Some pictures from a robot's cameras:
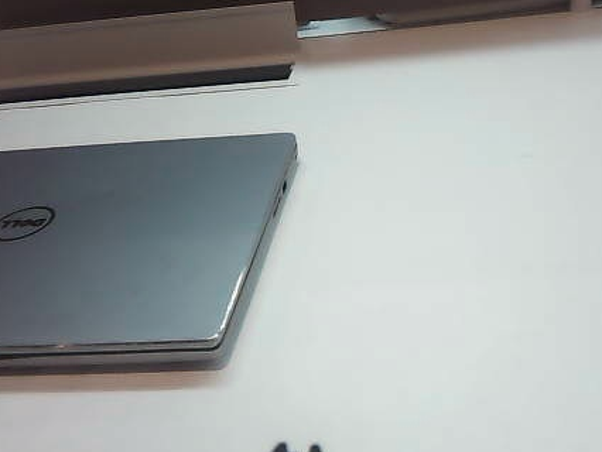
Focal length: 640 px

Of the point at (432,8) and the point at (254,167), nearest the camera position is the point at (254,167).
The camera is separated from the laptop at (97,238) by 40.5 centimetres.
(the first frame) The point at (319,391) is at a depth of 29.6 centimetres.
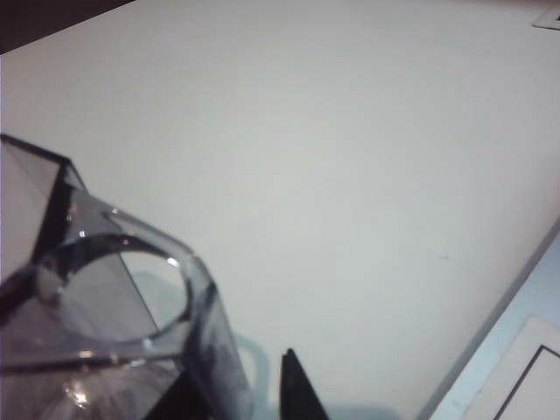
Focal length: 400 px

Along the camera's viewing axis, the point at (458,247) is 18.6 centimetres out.
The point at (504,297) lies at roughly 16.4 centimetres from the camera.
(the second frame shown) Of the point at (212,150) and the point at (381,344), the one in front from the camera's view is the point at (381,344).
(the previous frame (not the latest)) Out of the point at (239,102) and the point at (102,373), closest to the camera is the point at (102,373).
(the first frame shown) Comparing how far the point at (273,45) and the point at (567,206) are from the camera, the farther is the point at (273,45).
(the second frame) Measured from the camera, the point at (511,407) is 11.6 centimetres away.
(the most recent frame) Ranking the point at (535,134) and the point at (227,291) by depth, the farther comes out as the point at (535,134).
